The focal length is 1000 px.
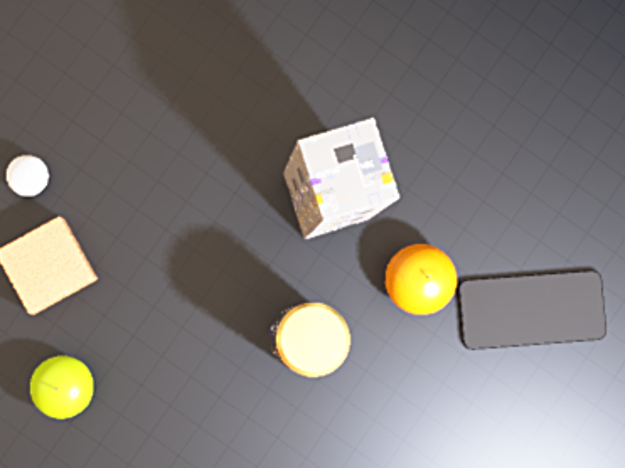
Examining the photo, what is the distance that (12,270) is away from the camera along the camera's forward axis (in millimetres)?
963

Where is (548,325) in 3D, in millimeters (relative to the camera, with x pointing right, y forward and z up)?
(240, 1035, -94)

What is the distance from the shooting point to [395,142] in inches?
41.15

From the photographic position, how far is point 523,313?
103.3 cm

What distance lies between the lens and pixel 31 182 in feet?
3.18

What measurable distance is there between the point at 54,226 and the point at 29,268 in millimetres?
48

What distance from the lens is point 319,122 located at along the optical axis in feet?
3.41

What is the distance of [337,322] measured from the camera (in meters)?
0.90

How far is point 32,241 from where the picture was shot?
96.7cm

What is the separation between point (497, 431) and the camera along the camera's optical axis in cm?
102.8

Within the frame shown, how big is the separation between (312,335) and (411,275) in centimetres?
13.1

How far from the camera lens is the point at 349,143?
855 millimetres

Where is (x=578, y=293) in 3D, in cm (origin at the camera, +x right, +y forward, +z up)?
(27.2, 104.1, -6.1)

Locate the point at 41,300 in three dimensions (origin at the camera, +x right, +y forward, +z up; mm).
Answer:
(-264, 963, -65)
